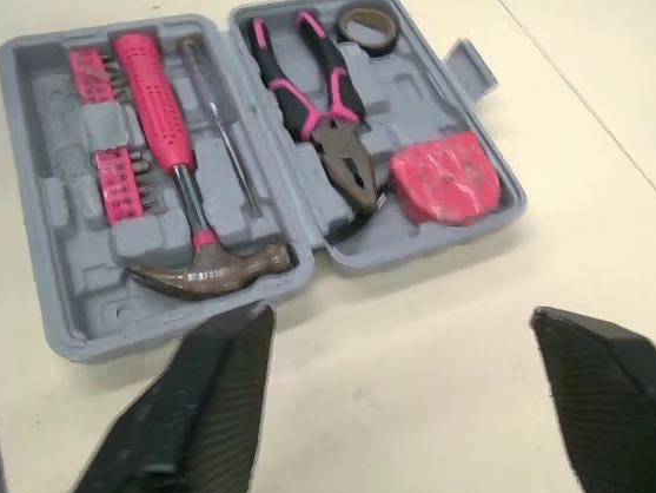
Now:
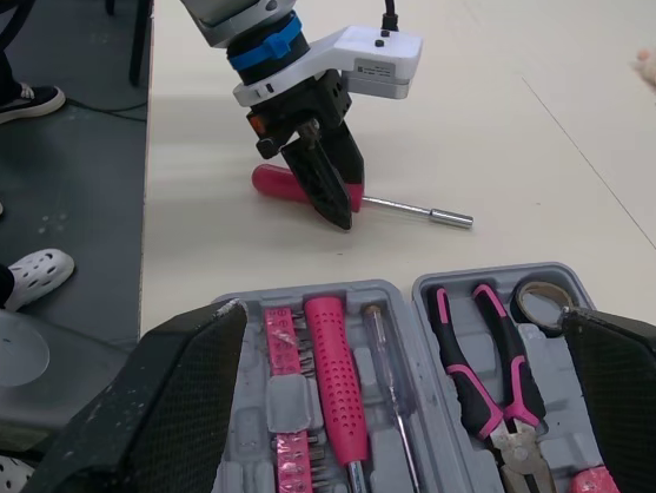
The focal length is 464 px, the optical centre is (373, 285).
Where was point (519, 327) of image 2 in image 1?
[340, 46]
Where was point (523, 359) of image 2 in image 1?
[343, 70]
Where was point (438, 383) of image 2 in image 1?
[258, 96]
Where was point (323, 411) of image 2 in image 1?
[143, 131]
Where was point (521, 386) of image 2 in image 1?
[340, 91]
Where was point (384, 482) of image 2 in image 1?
[209, 178]
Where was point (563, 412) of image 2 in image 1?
[385, 114]
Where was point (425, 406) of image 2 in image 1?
[244, 114]
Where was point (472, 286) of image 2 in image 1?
[293, 15]
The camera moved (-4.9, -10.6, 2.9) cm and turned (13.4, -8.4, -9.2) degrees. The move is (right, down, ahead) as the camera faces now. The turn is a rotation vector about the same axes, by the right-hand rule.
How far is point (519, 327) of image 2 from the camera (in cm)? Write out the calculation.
Same point in image 1: (340, 46)
Lens distortion: small
With the camera's turn undone = (340, 46) rotated by (-13.4, 8.4, 9.2) degrees = (435, 173)
Shift in y = 173 − 327 = -154 px
Pixels from centre = 173 − 285 = -112 px
Depth = (focal length × move down − pixels from centre × move ahead) ÷ shift = (464 × (-10.6) − (-112) × 2.9) ÷ (-154) = (-4918.4 − (-324.8)) ÷ (-154) = -4593.6 ÷ (-154) = 29.8 cm
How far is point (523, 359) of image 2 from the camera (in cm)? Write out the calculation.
Same point in image 1: (343, 70)
Lens distortion: small
With the camera's turn undone = (343, 70) rotated by (-13.4, 8.4, 9.2) degrees = (435, 193)
Shift in y = 193 − 359 = -166 px
Pixels from centre = 193 − 285 = -92 px
Depth = (focal length × move down − pixels from centre × move ahead) ÷ shift = (464 × (-10.6) − (-92) × 2.9) ÷ (-166) = (-4918.4 − (-266.8)) ÷ (-166) = -4651.6 ÷ (-166) = 28.0 cm
